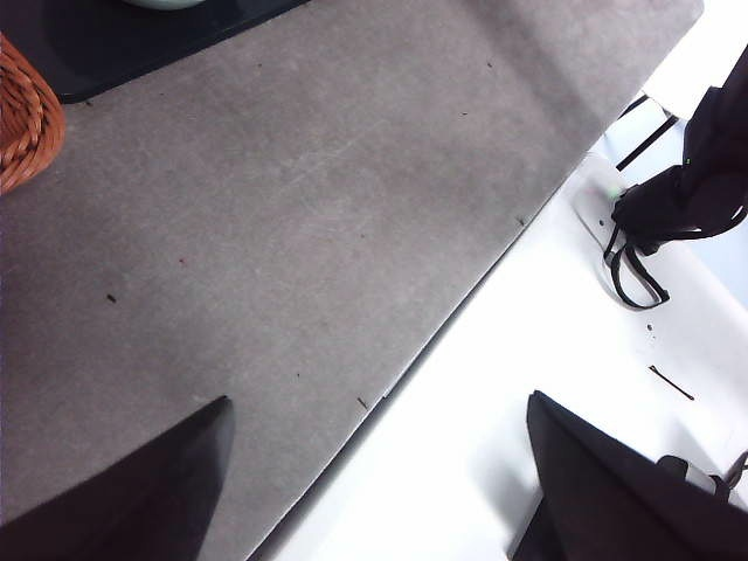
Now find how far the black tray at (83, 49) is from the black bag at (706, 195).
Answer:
roughly 44.3cm
